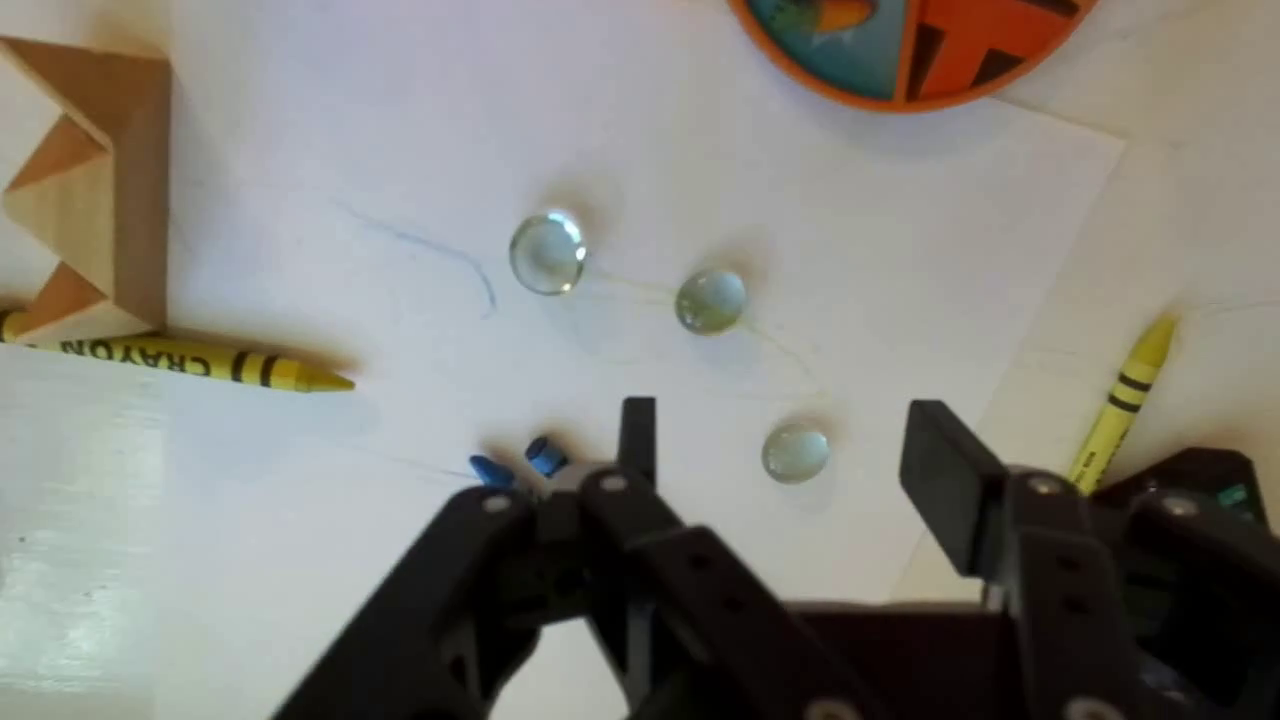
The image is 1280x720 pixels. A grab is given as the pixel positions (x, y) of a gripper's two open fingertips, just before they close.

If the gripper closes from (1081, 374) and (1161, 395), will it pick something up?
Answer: Yes

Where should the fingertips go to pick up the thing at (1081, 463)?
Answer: [[1052, 401], [1165, 416]]

